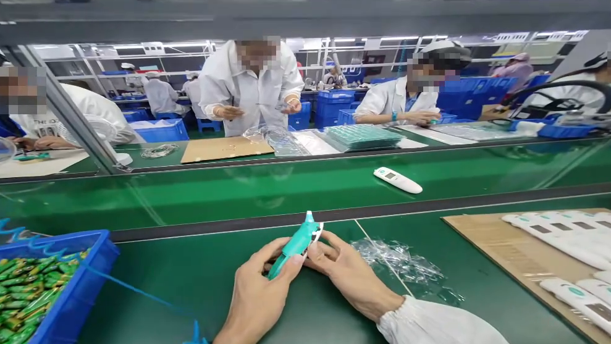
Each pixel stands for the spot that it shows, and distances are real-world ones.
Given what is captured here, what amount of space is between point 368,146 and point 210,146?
0.649 m

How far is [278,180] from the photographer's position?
50.62 inches

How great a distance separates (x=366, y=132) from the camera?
0.870 m

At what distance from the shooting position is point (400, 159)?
4.457ft

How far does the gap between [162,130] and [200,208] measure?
3.986 feet

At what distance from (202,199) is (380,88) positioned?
1.348m

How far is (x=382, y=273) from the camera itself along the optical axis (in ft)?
1.090

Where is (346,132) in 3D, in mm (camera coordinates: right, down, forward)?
(169, -225, 864)

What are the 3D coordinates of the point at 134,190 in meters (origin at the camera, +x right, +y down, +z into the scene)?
(-0.653, 0.094, 0.627)

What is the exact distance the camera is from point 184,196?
1.039 meters

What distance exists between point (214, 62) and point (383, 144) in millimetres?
813

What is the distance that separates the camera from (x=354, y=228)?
41.5cm

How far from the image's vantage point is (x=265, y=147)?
30.36 inches

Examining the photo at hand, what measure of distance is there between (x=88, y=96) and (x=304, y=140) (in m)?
0.980

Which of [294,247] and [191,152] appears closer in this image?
[294,247]

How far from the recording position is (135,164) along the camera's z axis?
628 mm

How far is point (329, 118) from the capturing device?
10.190 ft

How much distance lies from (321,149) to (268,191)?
0.572m

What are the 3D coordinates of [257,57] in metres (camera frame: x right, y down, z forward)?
(-0.190, -0.591, 0.724)

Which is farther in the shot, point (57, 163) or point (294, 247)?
point (57, 163)
